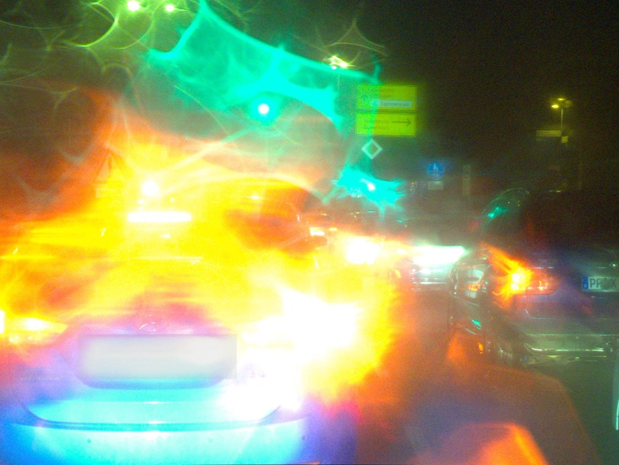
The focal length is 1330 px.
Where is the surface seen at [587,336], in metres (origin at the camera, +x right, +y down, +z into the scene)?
(2.22, 0.82, 10.61)

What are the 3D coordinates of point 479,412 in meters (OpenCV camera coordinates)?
(1.35, 1.42, 10.55)

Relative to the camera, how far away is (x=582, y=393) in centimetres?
1078

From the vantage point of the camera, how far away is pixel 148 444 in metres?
5.40

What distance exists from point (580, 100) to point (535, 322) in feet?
124

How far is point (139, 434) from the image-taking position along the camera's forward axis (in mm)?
5437

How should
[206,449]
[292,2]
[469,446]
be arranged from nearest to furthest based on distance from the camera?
[206,449] → [469,446] → [292,2]

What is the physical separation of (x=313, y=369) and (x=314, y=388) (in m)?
0.08

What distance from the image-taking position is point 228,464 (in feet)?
17.8

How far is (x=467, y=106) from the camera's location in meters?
45.6

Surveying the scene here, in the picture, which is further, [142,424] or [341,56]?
[341,56]

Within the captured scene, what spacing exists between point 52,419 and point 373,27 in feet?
147

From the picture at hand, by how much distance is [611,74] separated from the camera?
1879 inches

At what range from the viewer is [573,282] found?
10.7m

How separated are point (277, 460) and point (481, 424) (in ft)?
15.1

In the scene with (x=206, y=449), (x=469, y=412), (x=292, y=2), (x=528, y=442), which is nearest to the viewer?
(x=206, y=449)

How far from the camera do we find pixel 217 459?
17.7 ft

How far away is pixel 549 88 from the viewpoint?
47.8 m

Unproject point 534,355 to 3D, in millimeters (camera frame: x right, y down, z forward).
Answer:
(1804, 975, 10646)

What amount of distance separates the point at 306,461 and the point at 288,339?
507 millimetres

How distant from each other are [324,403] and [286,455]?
263 millimetres

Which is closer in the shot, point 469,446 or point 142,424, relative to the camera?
point 142,424
